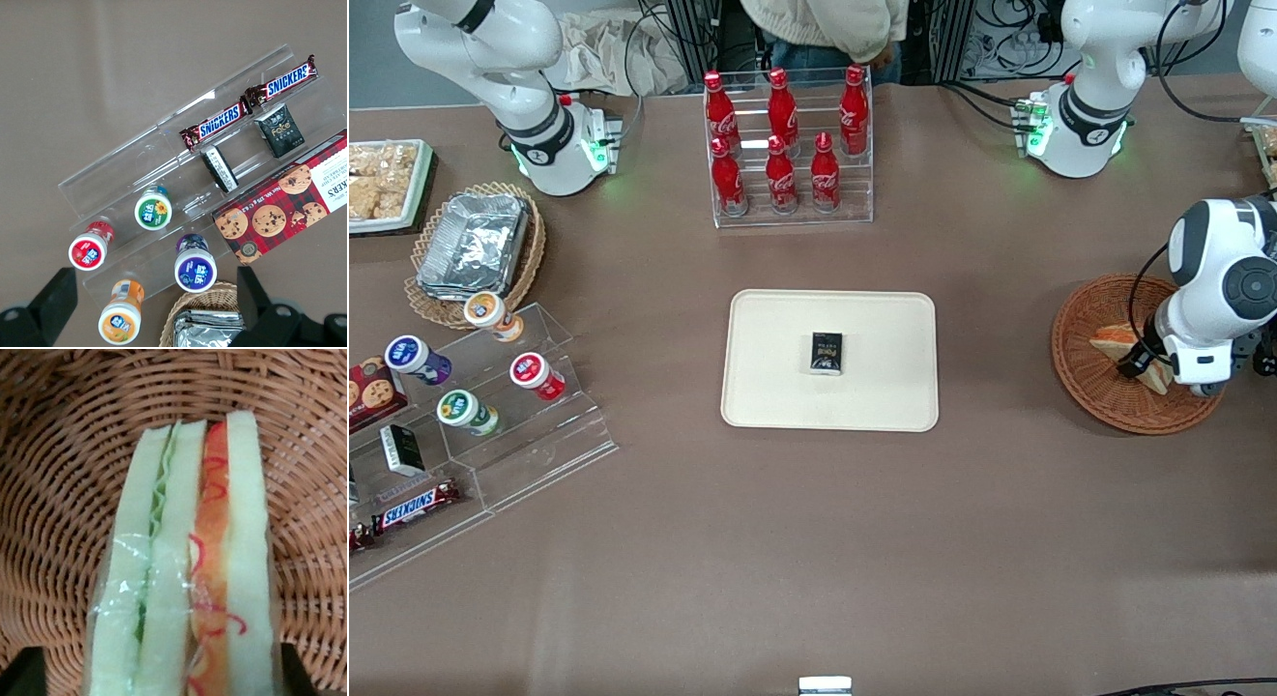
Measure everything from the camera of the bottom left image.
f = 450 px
[request] Is the separation between the sandwich at column 191, row 606 and the camera under 0.2m?
Options: Yes | No
[reply] Yes
[request] Please tell me whether pixel column 148, row 445 or pixel column 107, row 519 is farther from the camera.
Options: pixel column 107, row 519 | pixel column 148, row 445
[reply] pixel column 107, row 519
[request] Is it pixel column 55, row 398 or pixel column 206, row 558 that's closer to the camera?
Options: pixel column 206, row 558 | pixel column 55, row 398
[reply] pixel column 206, row 558
[request] What is the true 3D distance from pixel column 55, row 398 to the sandwich at column 191, row 606?
Options: 0.123m | 0.058m
[reply] 0.123m
